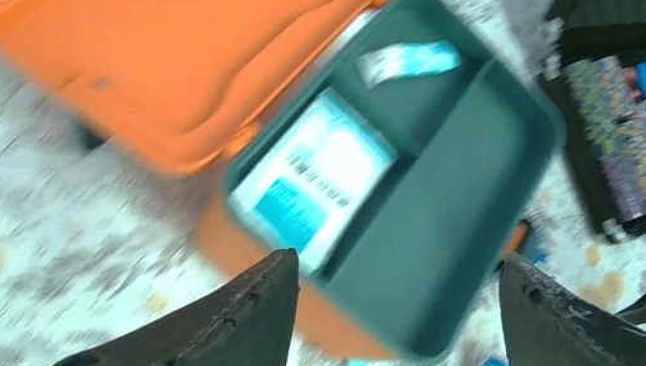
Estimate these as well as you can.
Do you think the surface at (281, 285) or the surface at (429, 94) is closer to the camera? The surface at (281, 285)
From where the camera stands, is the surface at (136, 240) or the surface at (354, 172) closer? The surface at (354, 172)
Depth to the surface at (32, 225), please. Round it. About 36 cm
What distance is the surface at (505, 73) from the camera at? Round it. About 38 cm
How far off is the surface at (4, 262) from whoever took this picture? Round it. About 35 cm
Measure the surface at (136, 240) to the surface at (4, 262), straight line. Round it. About 7 cm
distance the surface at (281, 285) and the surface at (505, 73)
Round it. About 30 cm
